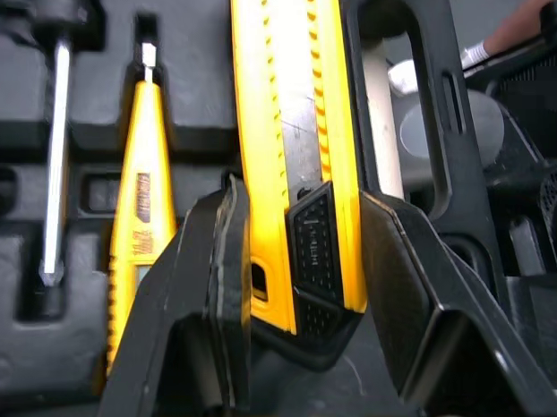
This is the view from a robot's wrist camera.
Question: What's the distance from my viewpoint to the surface at (416, 244), in inches?
Answer: About 2.6 inches.

Question: How far from the camera would you say the surface at (314, 343) is, in inches?
Answer: About 3.6 inches.

Question: How far is the surface at (291, 156) from where the picture was taken, in inches?
Answer: About 3.7 inches.

Question: What's the as-the-crow-flies distance from the surface at (170, 67) to the surface at (314, 343), in inches?
Answer: About 3.6 inches.

